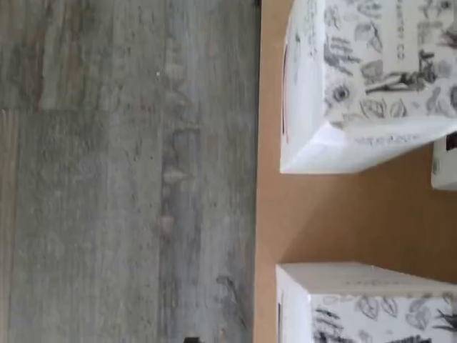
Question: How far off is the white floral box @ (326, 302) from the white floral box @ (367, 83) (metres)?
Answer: 0.092 meters

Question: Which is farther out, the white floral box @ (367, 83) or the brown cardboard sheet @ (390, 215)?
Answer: The brown cardboard sheet

